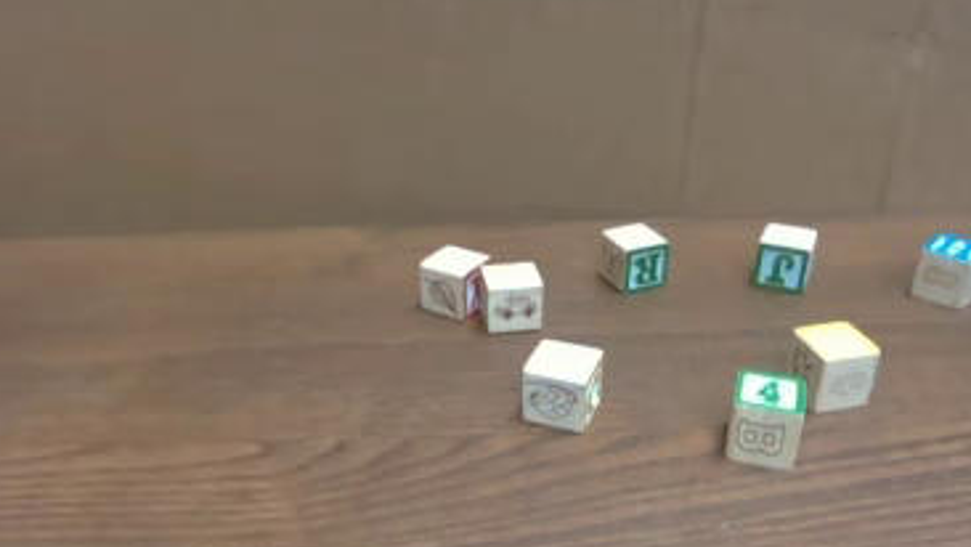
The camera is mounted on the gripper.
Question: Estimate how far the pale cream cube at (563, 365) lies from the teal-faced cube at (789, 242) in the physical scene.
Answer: about 7.7 inches

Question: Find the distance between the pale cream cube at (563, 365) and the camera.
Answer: about 15.6 inches

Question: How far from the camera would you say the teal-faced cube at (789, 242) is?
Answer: about 19.9 inches

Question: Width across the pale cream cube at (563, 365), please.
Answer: about 1.4 inches

